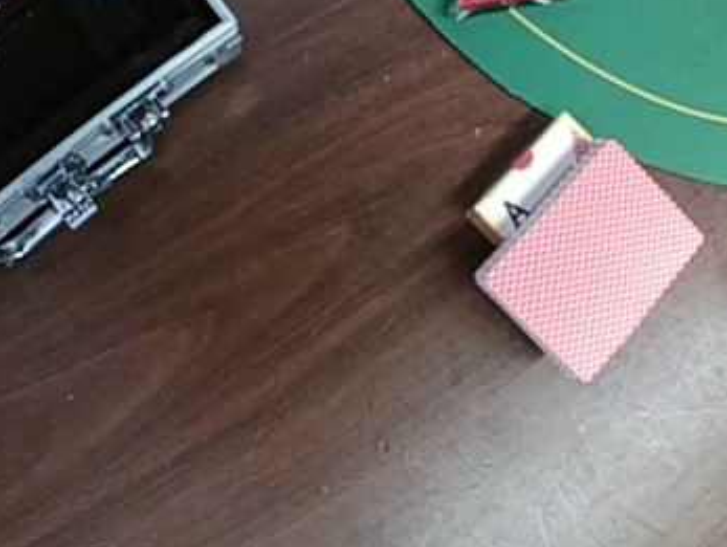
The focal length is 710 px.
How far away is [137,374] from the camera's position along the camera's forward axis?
1.005 ft

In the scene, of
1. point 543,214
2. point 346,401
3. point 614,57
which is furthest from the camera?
point 614,57

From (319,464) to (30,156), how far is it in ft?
0.600

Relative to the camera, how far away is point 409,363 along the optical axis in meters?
0.315

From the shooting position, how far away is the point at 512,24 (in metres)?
0.330

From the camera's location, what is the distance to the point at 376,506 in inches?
12.13

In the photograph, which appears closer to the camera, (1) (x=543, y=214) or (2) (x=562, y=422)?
(1) (x=543, y=214)

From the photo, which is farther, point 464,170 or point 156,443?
point 464,170

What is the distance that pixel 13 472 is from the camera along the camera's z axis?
0.298 m

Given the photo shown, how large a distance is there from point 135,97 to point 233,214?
0.070 metres

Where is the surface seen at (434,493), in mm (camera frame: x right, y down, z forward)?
(32, 100, 310)

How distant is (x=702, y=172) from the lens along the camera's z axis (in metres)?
0.331

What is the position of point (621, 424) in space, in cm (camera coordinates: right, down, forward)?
(12.3, 7.4, 31.9)

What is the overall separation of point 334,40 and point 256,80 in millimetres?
42

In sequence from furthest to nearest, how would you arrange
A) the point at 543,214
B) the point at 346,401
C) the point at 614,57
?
the point at 614,57 > the point at 346,401 > the point at 543,214

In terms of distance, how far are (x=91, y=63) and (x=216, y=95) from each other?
6.2cm

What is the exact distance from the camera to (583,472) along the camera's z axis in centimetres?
31.6

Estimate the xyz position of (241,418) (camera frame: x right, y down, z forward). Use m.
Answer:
(-0.054, 0.064, 0.308)

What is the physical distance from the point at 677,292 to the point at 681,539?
0.417 feet

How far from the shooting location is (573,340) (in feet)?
0.934

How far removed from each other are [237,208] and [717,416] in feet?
0.844

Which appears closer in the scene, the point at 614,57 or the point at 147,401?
the point at 147,401

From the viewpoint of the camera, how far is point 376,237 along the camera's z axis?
0.319 meters
